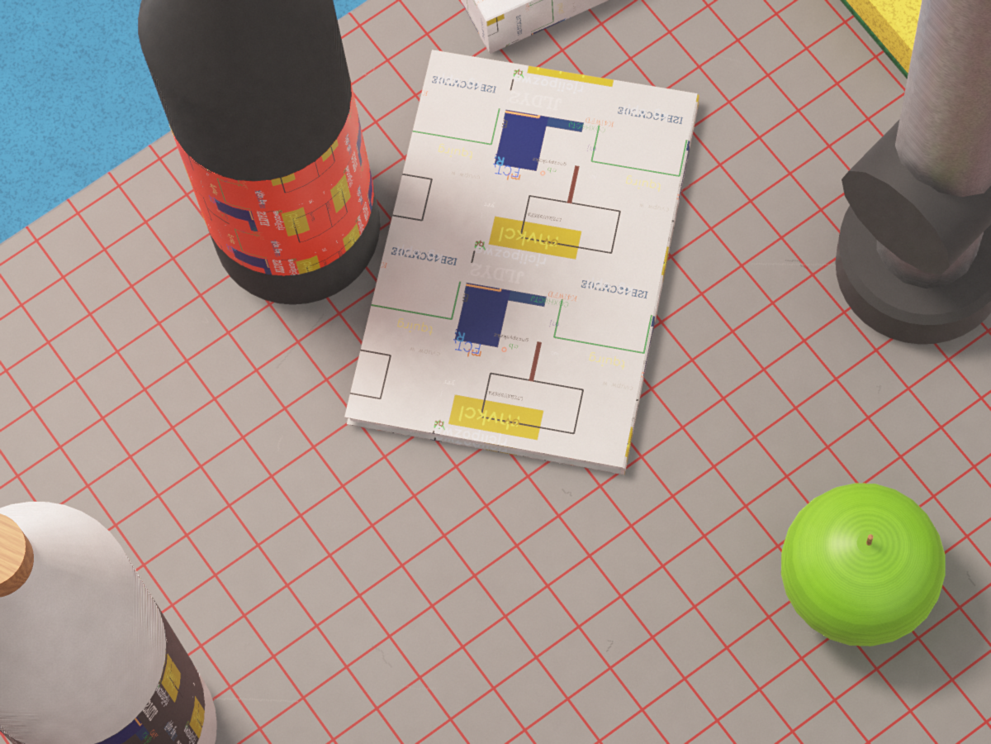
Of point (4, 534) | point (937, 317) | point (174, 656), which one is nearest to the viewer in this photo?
point (4, 534)

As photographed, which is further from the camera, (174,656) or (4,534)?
(174,656)

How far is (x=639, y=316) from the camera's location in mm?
1381

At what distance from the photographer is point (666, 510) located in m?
1.357

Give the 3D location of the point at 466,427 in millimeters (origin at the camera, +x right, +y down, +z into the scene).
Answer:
(-15, 28, 1364)

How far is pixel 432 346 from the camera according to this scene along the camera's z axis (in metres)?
1.380

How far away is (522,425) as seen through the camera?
1.363 metres

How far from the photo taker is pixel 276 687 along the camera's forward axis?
4.378 ft

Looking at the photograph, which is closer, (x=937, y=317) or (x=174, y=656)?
(x=174, y=656)

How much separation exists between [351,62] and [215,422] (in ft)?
0.700

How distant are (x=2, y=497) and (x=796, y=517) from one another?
0.402 metres

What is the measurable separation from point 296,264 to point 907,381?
0.315 meters

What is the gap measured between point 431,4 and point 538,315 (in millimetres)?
195

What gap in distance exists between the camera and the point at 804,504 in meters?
1.354

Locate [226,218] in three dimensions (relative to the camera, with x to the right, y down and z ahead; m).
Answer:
(-0.131, -0.074, 1.314)

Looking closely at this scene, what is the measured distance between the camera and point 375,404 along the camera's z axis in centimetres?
137.1

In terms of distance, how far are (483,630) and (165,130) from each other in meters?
0.920

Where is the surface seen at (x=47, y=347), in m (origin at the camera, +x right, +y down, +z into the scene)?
(-0.232, -0.013, 1.403)

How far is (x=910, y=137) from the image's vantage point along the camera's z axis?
1222 mm

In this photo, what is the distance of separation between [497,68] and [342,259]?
14.3cm

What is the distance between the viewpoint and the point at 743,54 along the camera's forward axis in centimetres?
144.2

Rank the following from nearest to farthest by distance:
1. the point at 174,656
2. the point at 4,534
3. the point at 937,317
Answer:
1. the point at 4,534
2. the point at 174,656
3. the point at 937,317

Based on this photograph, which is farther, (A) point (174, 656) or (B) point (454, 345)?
(B) point (454, 345)
